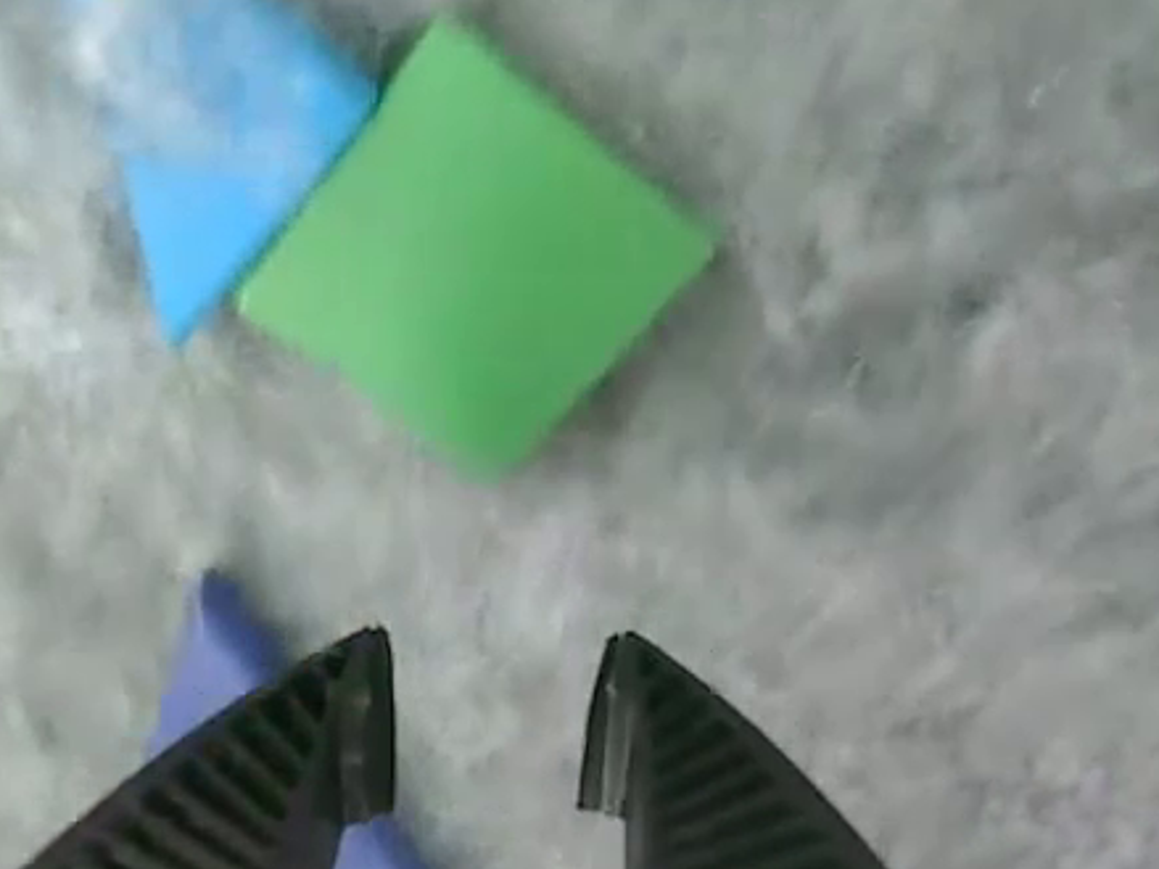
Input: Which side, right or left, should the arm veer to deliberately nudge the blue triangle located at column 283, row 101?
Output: left
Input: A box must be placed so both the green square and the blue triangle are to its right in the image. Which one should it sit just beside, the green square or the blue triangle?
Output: the blue triangle
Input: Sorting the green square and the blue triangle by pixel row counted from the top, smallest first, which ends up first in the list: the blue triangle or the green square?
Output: the blue triangle
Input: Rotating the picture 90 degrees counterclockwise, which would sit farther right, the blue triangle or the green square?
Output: the green square
